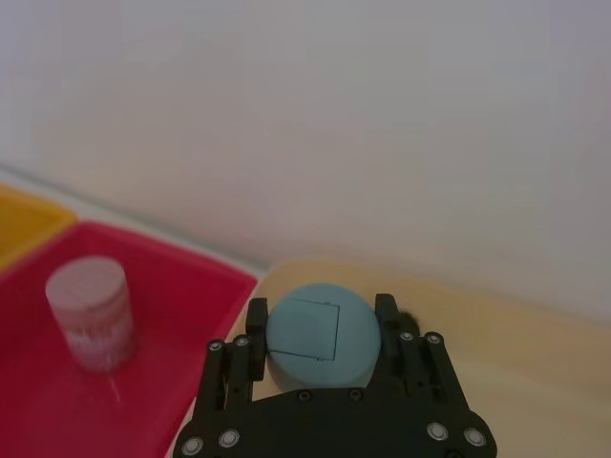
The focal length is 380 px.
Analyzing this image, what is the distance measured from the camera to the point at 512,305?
306 millimetres

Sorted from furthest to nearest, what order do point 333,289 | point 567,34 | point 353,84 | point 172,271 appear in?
1. point 172,271
2. point 353,84
3. point 567,34
4. point 333,289

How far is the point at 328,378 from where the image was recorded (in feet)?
0.454

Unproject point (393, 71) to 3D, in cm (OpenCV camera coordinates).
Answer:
(6.2, -11.3, 26.6)

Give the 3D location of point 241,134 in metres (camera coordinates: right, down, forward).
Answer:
(-0.061, -0.087, 0.343)

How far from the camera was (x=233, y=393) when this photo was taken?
0.121 metres

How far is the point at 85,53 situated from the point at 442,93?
0.332 meters

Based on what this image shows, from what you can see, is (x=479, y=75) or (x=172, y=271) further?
(x=172, y=271)

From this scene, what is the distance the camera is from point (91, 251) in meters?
0.335

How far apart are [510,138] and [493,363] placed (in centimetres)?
20.1

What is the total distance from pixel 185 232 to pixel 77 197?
0.474ft

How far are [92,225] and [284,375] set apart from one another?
25.5cm

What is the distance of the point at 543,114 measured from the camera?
0.244 meters

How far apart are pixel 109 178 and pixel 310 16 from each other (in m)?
0.303

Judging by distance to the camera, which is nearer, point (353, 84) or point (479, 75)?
point (479, 75)

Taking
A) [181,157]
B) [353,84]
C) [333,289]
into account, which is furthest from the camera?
[181,157]

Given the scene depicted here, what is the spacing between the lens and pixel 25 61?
0.390 m

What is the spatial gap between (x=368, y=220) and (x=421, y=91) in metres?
0.123

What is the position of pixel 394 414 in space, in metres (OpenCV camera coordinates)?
(0.024, 0.051, 0.101)

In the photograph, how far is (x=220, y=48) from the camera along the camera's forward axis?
305 mm

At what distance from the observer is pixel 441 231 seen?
1.062 feet

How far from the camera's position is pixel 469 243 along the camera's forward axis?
1.048ft
